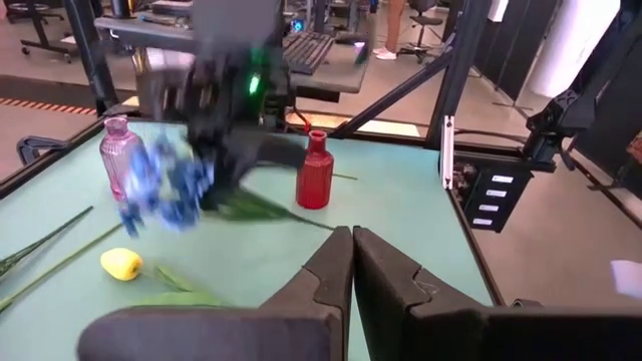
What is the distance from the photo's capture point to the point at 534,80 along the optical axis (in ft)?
11.409

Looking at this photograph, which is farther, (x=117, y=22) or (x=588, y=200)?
(x=588, y=200)

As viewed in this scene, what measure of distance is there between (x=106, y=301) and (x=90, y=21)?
2273 millimetres

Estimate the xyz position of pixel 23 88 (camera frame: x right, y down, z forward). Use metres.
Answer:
(-2.583, -0.815, 2.766)

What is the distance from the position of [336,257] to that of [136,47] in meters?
1.117

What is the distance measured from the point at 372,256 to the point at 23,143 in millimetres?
745

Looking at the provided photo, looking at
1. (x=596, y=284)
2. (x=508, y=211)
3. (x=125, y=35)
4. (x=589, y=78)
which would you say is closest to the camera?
(x=589, y=78)

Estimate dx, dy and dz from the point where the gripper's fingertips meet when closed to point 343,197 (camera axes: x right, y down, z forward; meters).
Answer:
(0.025, 0.005, 0.470)

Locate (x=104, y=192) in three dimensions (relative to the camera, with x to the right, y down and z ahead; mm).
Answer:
(-359, 14, 528)

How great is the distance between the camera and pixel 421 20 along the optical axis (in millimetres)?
4641

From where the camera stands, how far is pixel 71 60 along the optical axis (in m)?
3.381

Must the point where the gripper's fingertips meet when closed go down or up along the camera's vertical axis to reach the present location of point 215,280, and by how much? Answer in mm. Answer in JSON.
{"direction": "down", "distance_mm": 104}

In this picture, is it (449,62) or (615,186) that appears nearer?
(449,62)

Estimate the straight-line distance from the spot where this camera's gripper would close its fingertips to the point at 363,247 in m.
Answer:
0.021

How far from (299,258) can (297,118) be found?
1.394 ft

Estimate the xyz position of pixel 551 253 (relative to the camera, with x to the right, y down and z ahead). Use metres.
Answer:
(1.160, 0.356, 1.642)

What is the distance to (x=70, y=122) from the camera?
7.813 feet

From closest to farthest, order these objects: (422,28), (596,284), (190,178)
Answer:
(190,178) < (596,284) < (422,28)

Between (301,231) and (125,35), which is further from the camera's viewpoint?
(125,35)

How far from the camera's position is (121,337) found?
0.035 metres

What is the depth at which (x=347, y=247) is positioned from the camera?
3.45 inches

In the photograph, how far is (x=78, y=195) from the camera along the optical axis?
515 millimetres

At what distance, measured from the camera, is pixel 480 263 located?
46.7 cm

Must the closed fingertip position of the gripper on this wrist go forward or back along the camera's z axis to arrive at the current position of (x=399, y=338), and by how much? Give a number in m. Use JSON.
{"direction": "back", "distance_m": 0.048}

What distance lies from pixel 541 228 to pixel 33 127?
11.087ft

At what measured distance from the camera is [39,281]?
0.387 m

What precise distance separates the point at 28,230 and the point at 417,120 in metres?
2.855
